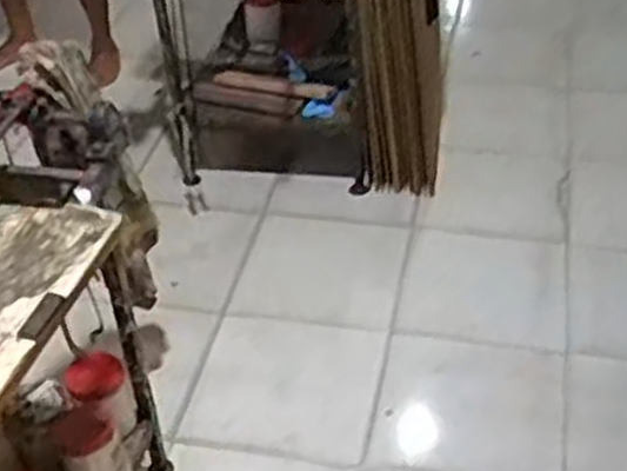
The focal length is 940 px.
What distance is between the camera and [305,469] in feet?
6.208

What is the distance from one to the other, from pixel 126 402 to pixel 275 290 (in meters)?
0.753

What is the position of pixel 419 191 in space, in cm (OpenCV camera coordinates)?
(30.2, -12.2, 269.3)

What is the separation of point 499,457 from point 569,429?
0.160 m

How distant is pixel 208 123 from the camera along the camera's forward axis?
2.811 metres

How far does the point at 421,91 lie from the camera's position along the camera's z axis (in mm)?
2606

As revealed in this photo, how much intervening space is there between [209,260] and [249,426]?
52.0 cm

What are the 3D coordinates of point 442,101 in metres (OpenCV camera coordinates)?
(0.361, -0.367, 2.661)

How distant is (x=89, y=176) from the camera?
1423mm

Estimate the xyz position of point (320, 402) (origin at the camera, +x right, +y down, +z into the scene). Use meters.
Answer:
(0.016, 0.367, 2.047)

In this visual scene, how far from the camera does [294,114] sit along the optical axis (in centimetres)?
268.6

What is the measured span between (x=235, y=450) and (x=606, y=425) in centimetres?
77.5

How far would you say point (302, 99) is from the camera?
264.3 centimetres

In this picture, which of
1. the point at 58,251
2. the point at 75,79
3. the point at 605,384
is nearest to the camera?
the point at 58,251

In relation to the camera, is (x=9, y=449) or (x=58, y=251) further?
(x=9, y=449)

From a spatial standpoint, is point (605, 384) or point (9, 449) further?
point (605, 384)

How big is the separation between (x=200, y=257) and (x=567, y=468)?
105.2 cm

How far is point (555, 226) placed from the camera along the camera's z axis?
253.6 cm

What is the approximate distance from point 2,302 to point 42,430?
1.646 feet

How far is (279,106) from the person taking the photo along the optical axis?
106.01 inches

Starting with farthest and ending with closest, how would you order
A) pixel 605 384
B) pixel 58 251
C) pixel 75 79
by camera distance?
pixel 605 384 → pixel 75 79 → pixel 58 251

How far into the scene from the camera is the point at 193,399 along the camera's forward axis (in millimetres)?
2084
